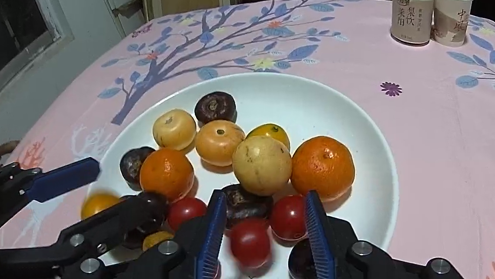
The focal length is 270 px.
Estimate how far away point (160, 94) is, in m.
0.353
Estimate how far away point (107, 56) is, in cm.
50.3
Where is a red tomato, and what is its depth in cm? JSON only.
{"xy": [249, 244], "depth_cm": 14.3}
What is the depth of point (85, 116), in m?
0.349
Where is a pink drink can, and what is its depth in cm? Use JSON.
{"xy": [410, 17], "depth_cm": 31.6}
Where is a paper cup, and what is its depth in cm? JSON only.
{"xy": [452, 21], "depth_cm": 29.8}
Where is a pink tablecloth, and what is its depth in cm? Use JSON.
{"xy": [460, 138], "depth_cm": 21.2}
